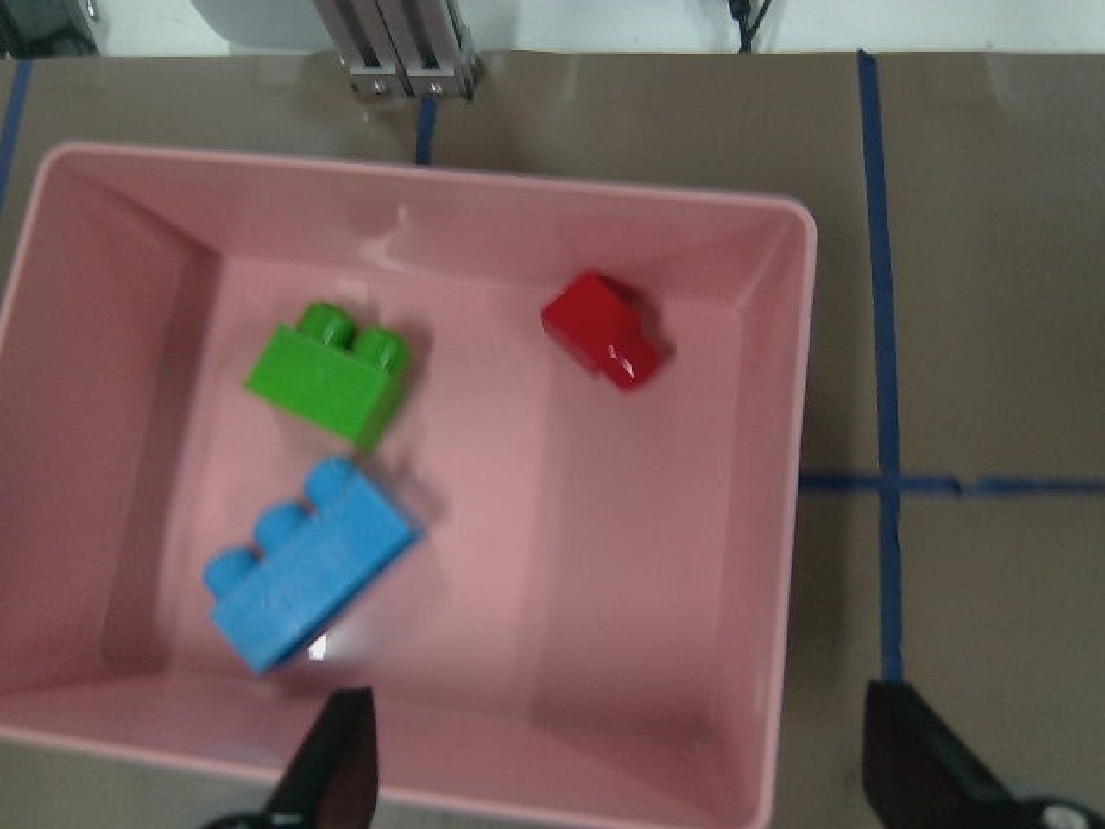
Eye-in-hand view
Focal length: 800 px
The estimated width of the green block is 6.9cm.
